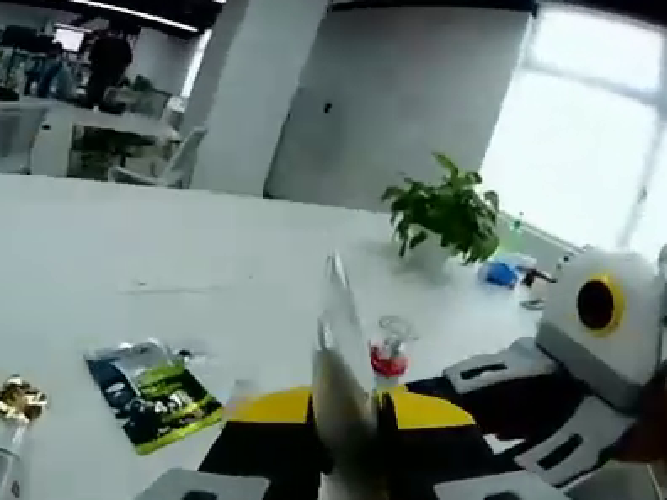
Query: Could you work out the distance between the spot at pixel (132,118) and the spot at pixel (224,159)?
[1] 150 centimetres
[2] 91 centimetres
Result: [2]
Query: Give the 3D distance separating the spot at pixel (270,27) and the spot at pixel (406,148).
[1] 73 centimetres
[2] 160 centimetres
Result: [2]
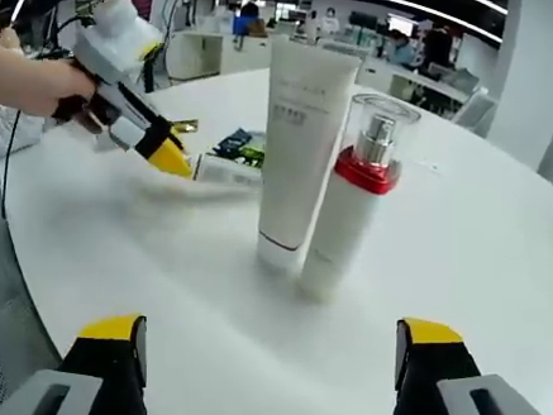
Query: Could you work out the distance between the spot at pixel (260,147) and the spot at pixel (434,77)?
[1] 314 centimetres
[2] 493 centimetres
[3] 200 centimetres
Result: [1]
Query: Give the 3D distance separating the spot at pixel (246,136) and the spot at pixel (279,395).
[1] 40 centimetres
[2] 65 centimetres
Result: [1]
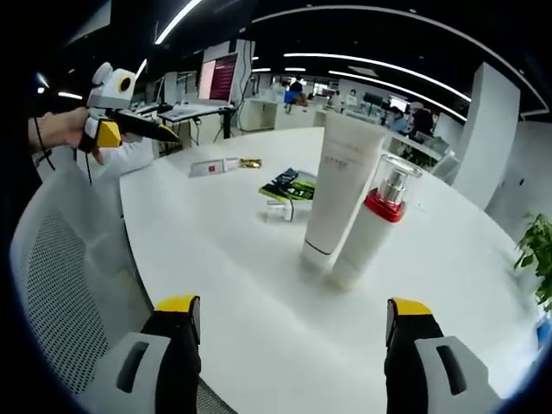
Query: Could you work out the distance between the spot at pixel (325,148) and the spot at pixel (158,109)?
[1] 9 centimetres
[2] 43 centimetres
[3] 94 centimetres
[4] 20 centimetres
Result: [3]
Query: Give the 3D distance separating the spot at pixel (136,166) and the spot at pixel (367,78).
[1] 1149 centimetres
[2] 2095 centimetres
[3] 630 centimetres
Result: [3]
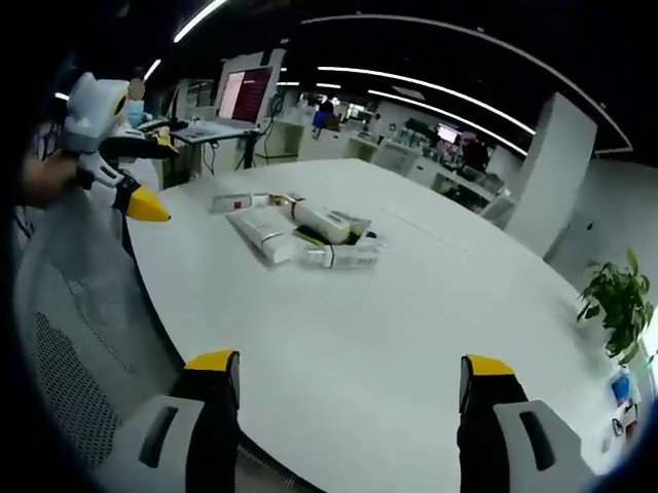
Query: Could you work out the distance between the spot at pixel (434,337) and the spot at pixel (506,300)?
[1] 28 centimetres
[2] 48 centimetres
[3] 16 centimetres
Result: [1]
Query: Give the 3D distance separating the spot at pixel (471,263) and the spot at pixel (177,226).
[1] 67 centimetres
[2] 138 centimetres
[3] 33 centimetres
Result: [1]
